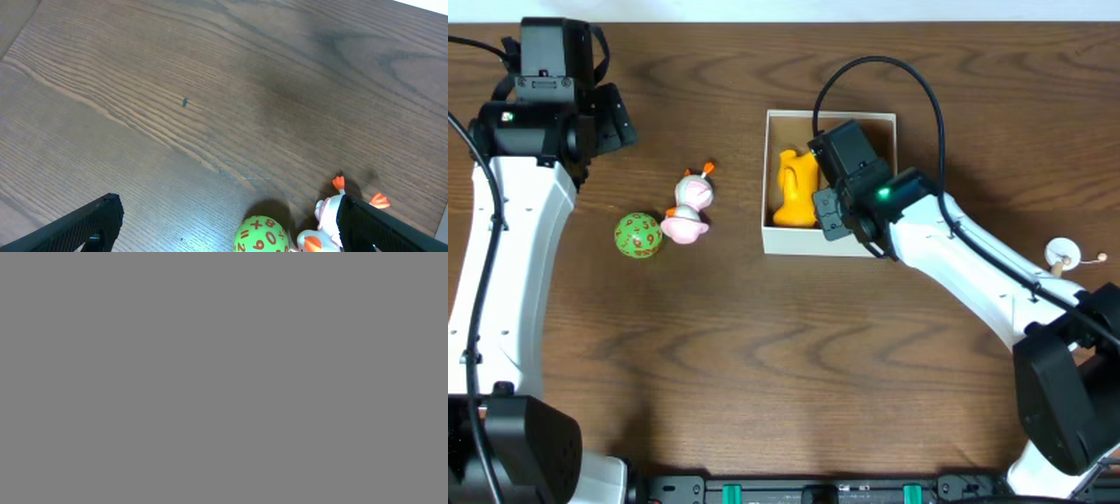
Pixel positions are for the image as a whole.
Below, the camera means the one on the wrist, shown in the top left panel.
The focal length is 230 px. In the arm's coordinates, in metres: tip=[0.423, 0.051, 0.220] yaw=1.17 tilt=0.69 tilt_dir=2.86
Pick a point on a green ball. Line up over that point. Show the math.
Green ball: pixel (262, 237)
Spot straight below the gripper: (240, 187)
Error right in the image ≈ 0.026 m
Error up in the image ≈ -0.051 m
Image right, in the arm's axes = (cos(yaw), sin(yaw)) = (cos(1.17), sin(1.17)) = (0.390, 0.921)
Image up, in the arm's axes = (-sin(yaw), cos(yaw)) = (-0.921, 0.390)
Move = error right × image right + error up × image up = 0.026 × (0.390, 0.921) + (-0.051) × (-0.921, 0.390) = (0.057, 0.004) m
Target = tip + move = (0.423, 0.051) + (0.057, 0.004) = (0.480, 0.055) m
Length of the move = √(0.057² + 0.004²) = 0.057 m
Lined up to begin with (within 0.02 m)? 0.057 ≥ 0.02, so no
